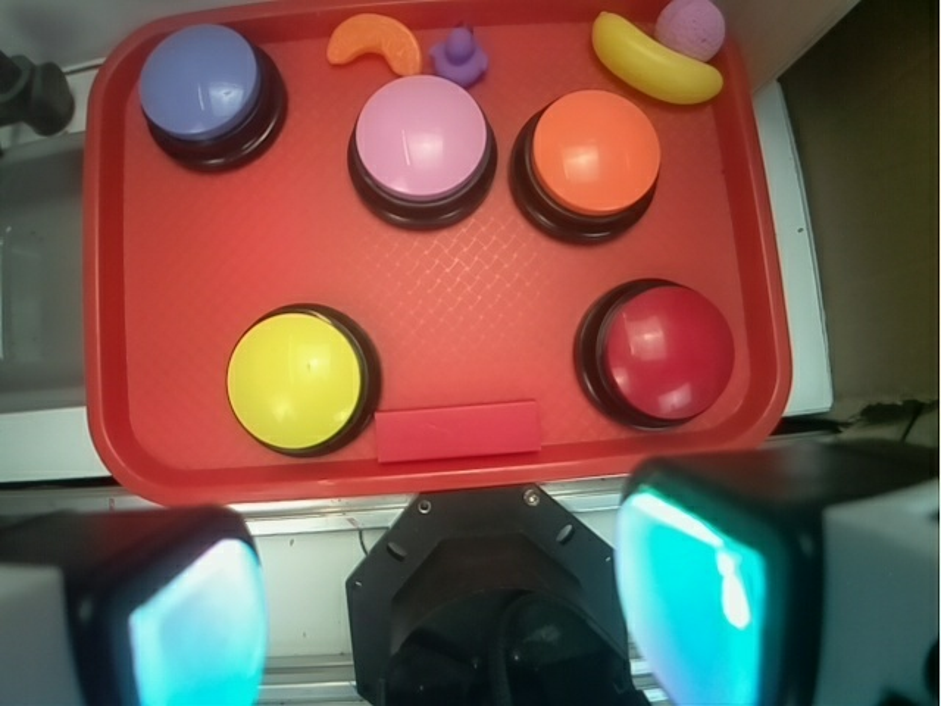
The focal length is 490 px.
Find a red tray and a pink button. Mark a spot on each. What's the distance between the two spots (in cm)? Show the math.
Red tray: pixel (147, 293), depth: about 28.1 cm
Pink button: pixel (421, 138), depth: about 25.5 cm
Offset in the image plane: about 18.2 cm
Depth offset = 28.1 - 25.5 = 2.6 cm
Total distance = sqrt(offset in the image plane^2 + depth offset^2) = sqrt(18.2^2 + 2.6^2) = 18.4 cm
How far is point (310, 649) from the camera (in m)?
0.284
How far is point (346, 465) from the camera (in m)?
0.273
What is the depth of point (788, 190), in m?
0.304
